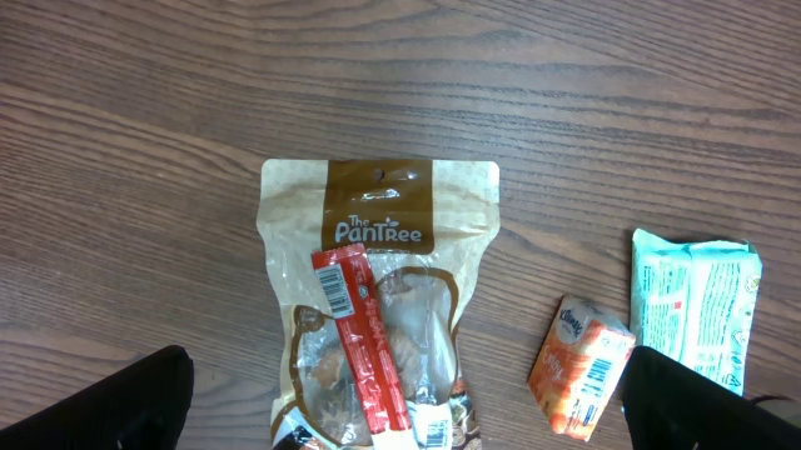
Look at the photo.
gripper to the snack pouch at (374, 214): go left or go right? Tell me briefly. -> Left, as far as I can tell.
tcp to the snack pouch at (374, 214) along the approach axis, how far
[cm] Tell me briefly. -> Looks like 16.4 centimetres.
